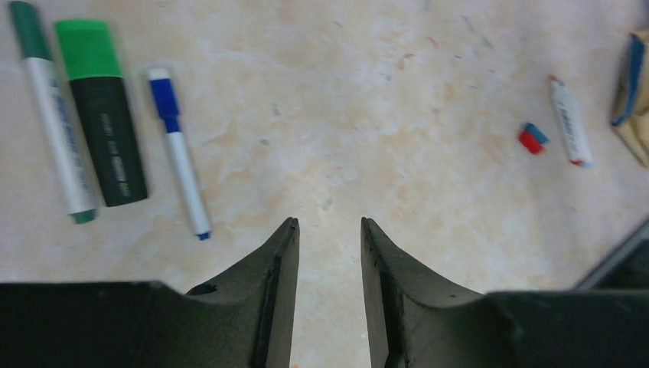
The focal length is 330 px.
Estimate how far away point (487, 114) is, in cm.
34.1
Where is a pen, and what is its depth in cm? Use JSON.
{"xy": [158, 74], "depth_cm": 20.9}
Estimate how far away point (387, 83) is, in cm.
28.8
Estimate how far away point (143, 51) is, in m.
0.21
